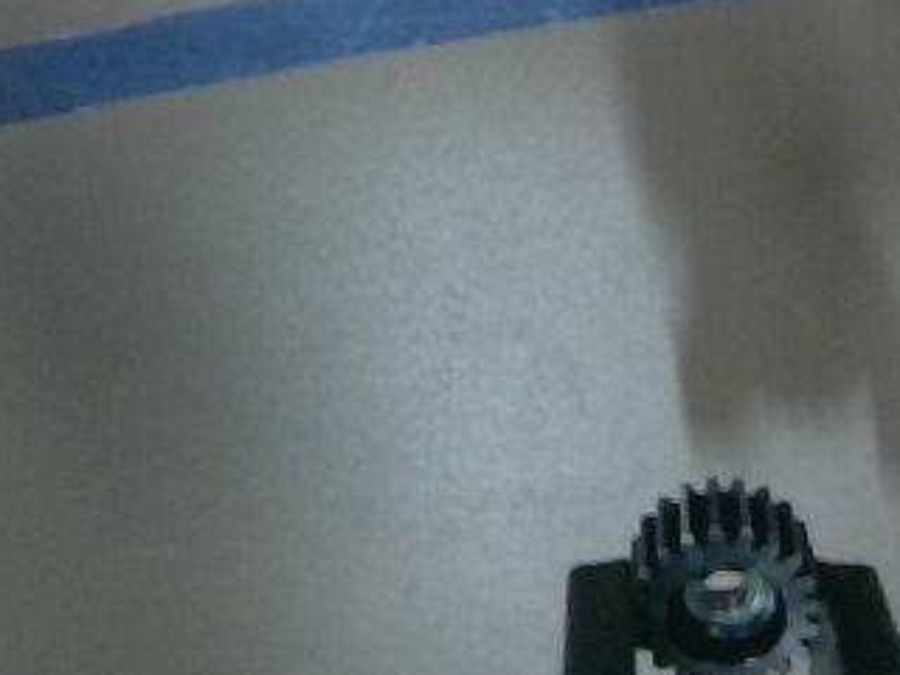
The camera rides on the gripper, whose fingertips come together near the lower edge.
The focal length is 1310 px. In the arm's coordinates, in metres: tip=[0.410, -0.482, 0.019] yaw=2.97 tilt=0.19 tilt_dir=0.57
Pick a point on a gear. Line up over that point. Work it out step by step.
Gear: at (721, 558)
Where the gripper would land: (720, 648)
Gap right in the picture: about 0.000 m
Gap up in the picture: about 0.013 m
Picture right, in the arm's axes = (cos(yaw), sin(yaw)) = (cos(2.97), sin(2.97)) = (-0.985, 0.171)
Picture up, in the arm's axes = (-sin(yaw), cos(yaw)) = (-0.171, -0.985)
Move = gap right * picture right + gap up * picture up = 0.000 * (-0.985, 0.171) + 0.013 * (-0.171, -0.985) = (-0.002, -0.013) m
Goal = tip + move = (0.410, -0.482) + (-0.002, -0.013) = (0.408, -0.495) m
Distance to move = sqrt((-0.002)^2 + (-0.013)^2) = 0.013 m
Lined up to begin with (within 0.02 m)? 0.013 < 0.02, so yes
